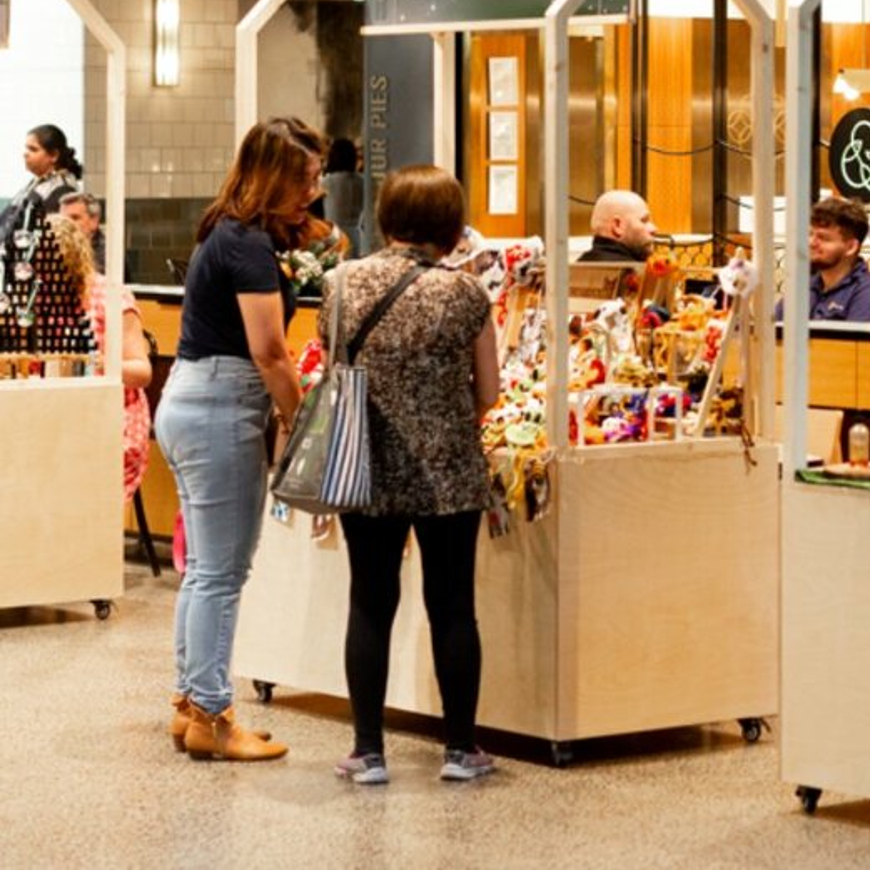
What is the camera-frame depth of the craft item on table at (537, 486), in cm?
891.7
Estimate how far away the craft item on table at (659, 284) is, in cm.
981.3
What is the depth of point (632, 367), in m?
9.370
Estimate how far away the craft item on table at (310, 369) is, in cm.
965.3
